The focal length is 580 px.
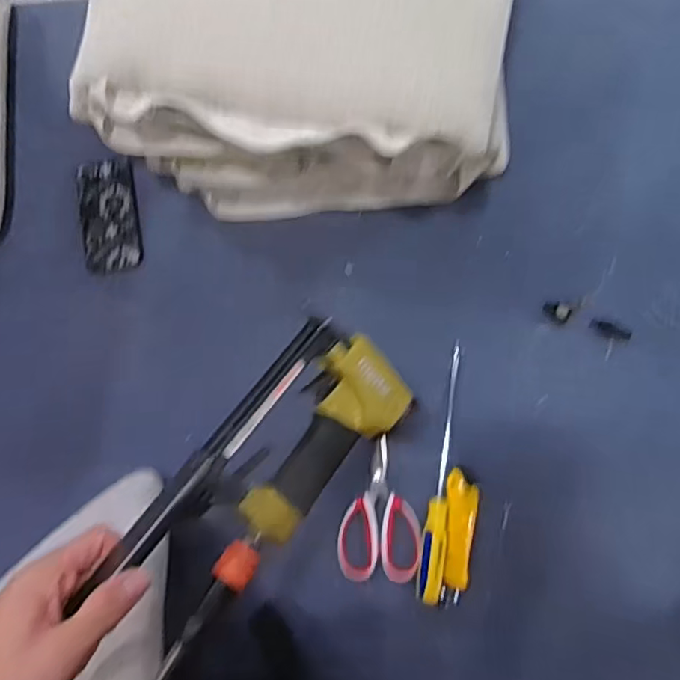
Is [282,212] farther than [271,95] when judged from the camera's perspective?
Yes

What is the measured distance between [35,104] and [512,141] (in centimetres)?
69.5

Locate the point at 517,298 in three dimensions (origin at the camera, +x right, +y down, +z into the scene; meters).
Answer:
(0.234, -0.055, 0.758)

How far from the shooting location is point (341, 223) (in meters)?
0.78

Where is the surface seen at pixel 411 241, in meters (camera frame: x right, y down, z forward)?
(0.097, -0.135, 0.779)

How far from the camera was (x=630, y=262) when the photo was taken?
75.1 centimetres

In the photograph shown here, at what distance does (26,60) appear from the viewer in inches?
33.76

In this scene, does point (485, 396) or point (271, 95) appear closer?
point (271, 95)

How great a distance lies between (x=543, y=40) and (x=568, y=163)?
179 mm

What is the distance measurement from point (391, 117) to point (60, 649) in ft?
1.69

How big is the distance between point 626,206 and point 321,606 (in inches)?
24.98

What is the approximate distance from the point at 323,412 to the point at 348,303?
1.066 feet

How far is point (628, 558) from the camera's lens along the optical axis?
712 millimetres

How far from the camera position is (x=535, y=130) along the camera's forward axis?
2.482ft

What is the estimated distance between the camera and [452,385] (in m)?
0.75

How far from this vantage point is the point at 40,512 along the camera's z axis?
80.1cm

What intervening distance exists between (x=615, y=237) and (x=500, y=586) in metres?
0.46

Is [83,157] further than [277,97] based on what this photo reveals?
Yes

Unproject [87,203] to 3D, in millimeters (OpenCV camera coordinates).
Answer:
(-359, -195, 815)

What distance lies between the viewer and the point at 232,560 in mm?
435

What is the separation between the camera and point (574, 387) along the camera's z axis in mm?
740

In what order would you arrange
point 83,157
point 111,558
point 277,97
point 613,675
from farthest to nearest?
point 83,157 → point 613,675 → point 277,97 → point 111,558

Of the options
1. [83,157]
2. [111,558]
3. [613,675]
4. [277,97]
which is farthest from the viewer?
[83,157]
